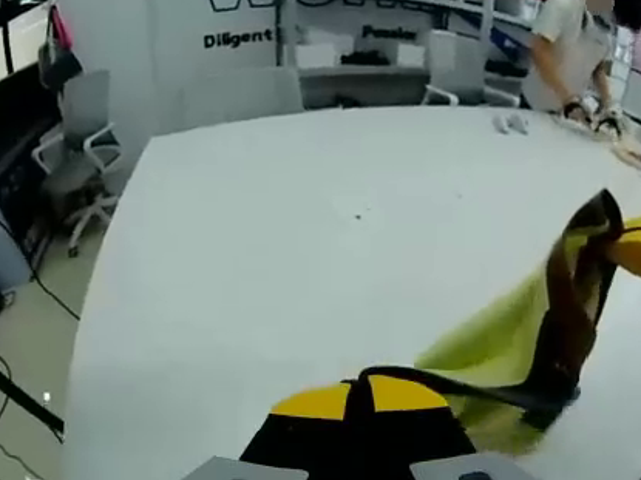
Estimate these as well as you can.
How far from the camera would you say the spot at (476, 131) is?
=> 0.916 m
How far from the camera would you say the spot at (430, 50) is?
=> 1.986 m
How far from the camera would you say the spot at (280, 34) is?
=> 2.189 m
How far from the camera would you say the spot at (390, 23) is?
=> 2.350 m
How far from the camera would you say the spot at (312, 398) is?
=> 0.093 m
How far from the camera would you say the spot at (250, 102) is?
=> 1.034 m
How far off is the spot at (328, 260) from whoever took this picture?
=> 0.482 m
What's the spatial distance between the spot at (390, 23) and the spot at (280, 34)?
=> 0.969 m
